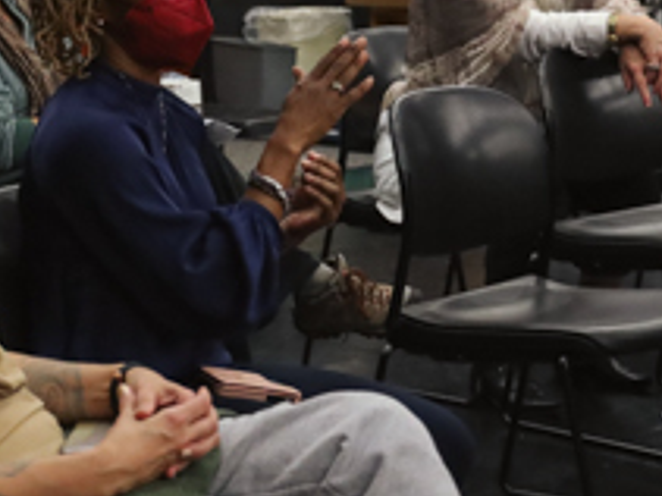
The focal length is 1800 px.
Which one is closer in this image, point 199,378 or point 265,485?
point 265,485

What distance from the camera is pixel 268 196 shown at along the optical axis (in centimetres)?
238

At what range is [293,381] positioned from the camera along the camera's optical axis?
8.48ft

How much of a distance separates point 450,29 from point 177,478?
248cm

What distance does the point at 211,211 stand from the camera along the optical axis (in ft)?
7.54

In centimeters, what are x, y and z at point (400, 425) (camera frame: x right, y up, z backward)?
(8, -19, -199)

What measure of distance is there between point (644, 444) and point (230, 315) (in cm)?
182

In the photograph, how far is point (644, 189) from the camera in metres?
4.23

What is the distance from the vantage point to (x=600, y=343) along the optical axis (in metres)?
3.05

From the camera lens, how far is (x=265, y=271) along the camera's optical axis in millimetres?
2323

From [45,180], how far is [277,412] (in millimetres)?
462

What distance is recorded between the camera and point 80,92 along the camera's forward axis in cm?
232

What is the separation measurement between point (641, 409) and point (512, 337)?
1.13 meters

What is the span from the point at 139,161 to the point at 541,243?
5.24ft

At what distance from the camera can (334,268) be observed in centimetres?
345

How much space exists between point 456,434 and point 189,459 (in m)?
0.61

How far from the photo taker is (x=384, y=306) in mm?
3422

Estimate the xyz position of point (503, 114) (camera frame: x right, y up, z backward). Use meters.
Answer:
(0.34, 0.26, -3.55)

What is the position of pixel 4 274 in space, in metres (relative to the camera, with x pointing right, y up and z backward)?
(-0.43, -0.04, -2.38)
